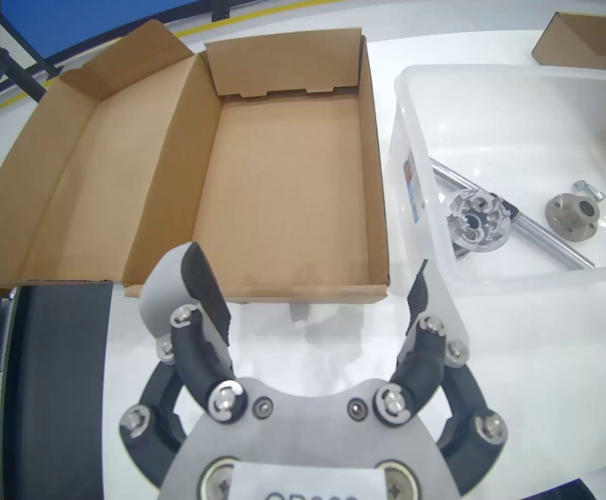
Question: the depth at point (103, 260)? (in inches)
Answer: around 7.9 in

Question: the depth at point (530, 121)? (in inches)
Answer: around 8.9 in

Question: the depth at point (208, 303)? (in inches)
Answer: around 4.0 in

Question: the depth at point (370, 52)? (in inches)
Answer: around 12.5 in

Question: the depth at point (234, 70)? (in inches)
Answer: around 10.6 in

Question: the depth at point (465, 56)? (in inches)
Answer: around 11.5 in

